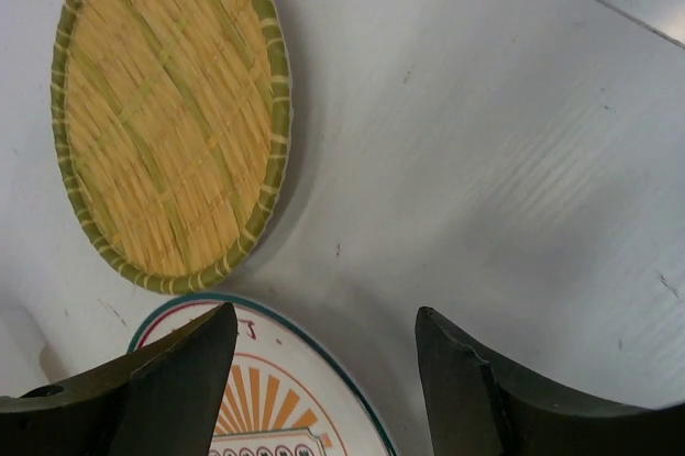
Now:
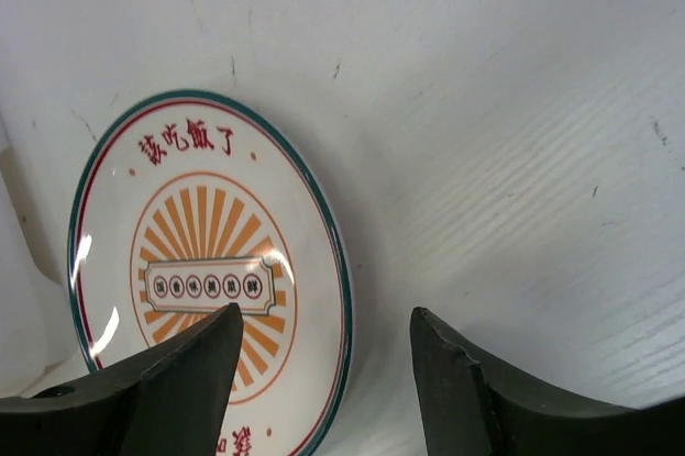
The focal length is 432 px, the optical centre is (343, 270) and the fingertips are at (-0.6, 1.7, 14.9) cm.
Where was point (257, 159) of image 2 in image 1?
[283, 344]
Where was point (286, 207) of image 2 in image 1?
[320, 382]
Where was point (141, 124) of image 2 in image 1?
[169, 320]
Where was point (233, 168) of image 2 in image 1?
[261, 350]
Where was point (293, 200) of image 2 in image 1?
[325, 376]
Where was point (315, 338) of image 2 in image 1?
out of view
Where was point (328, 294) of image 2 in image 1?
out of view
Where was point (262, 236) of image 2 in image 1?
[303, 409]
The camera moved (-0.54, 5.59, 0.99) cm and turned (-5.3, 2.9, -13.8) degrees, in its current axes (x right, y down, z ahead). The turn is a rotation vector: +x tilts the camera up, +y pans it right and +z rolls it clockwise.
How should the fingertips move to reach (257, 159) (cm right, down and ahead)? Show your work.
Same point in image 1: (283, 344)
Lens distortion: small
With the camera's turn undone = (283, 344) rotated by (5.3, -2.9, 13.8) degrees = (250, 285)
Parallax in y = 285 - 159 = 126 px
Pixels from centre = 285 - 270 = 15 px
Depth = (focal length · move down - pixels from centre · move ahead) / parallax = (432 · 5.59 - 15 · 0.99) / 126 = (2414.88 - 14.85) / 126 = 2400.03 / 126 = 19.0 cm
Right of the camera = (x - centre x) · depth / focal length = (257 - 343) · 19.0 / 432 = -3.8 cm
Down from the camera = (y - centre y) · depth / focal length = (159 - 270) · 19.0 / 432 = -4.9 cm
From the fingertips = (right, down, depth) - fingertips = (-3.8, -4.9, 19.0) - (-0.6, 1.7, 14.9) = (-3.2, -6.6, 4.1) cm
Would the fingertips close on that exact spot? no
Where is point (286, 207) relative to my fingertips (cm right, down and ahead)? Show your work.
Same point in image 1: (320, 382)
Lens distortion: small
With the camera's turn undone = (320, 382) rotated by (5.3, -2.9, 13.8) degrees = (278, 330)
Parallax in y = 330 - 207 = 123 px
Pixels from centre = 330 - 270 = 60 px
Depth = (focal length · move down - pixels from centre · move ahead) / parallax = (432 · 5.59 - 60 · 0.99) / 123 = (2414.88 - 59.4) / 123 = 2355.48 / 123 = 19.2 cm
Right of the camera = (x - centre x) · depth / focal length = (286 - 343) · 19.2 / 432 = -2.5 cm
Down from the camera = (y - centre y) · depth / focal length = (207 - 270) · 19.2 / 432 = -2.8 cm
From the fingertips = (right, down, depth) - fingertips = (-2.5, -2.8, 19.2) - (-0.6, 1.7, 14.9) = (-1.9, -4.5, 4.3) cm
Would the fingertips close on that exact spot? no
